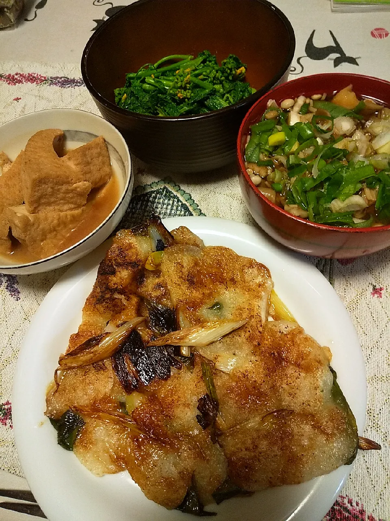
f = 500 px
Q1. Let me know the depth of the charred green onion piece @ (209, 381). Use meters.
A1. ~0.295 meters.

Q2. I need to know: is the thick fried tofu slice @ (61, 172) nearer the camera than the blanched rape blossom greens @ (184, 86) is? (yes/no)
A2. Yes.

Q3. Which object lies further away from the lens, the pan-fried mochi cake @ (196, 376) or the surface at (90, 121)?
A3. The surface at (90, 121).

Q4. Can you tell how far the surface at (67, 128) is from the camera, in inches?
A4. ~14.8 inches.

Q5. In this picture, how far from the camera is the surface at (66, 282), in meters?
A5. ~0.337 meters.

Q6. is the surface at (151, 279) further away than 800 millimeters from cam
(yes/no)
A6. No.

